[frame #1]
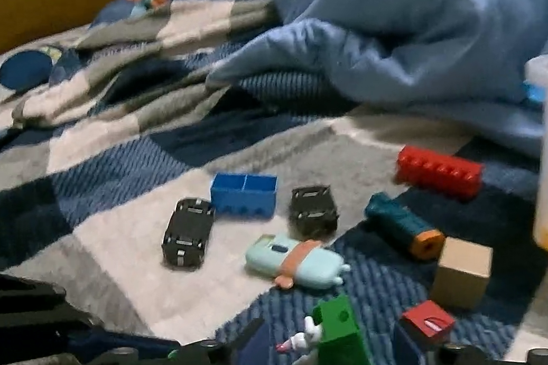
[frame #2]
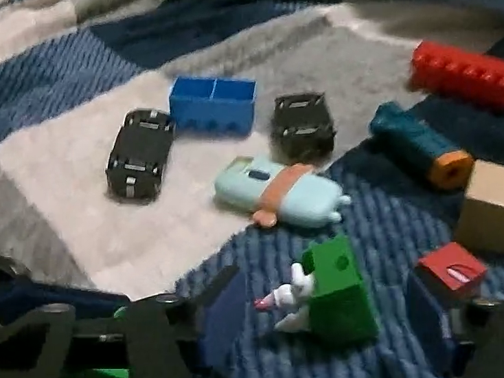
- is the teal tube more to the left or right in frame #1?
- Right.
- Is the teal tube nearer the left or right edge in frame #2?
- Right.
